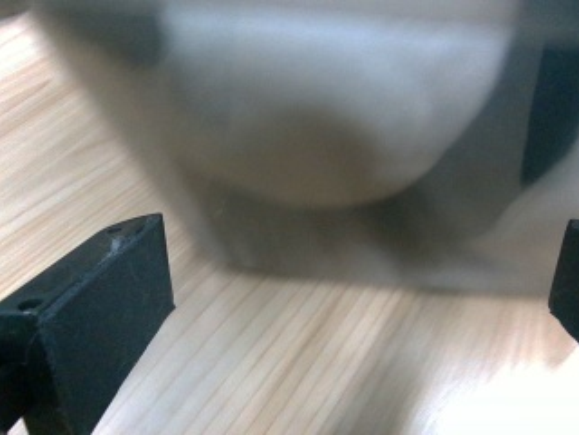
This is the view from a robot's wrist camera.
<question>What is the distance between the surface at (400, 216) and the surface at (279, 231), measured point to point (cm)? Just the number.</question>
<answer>4.8</answer>
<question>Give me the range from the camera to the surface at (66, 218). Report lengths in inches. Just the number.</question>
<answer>7.1</answer>
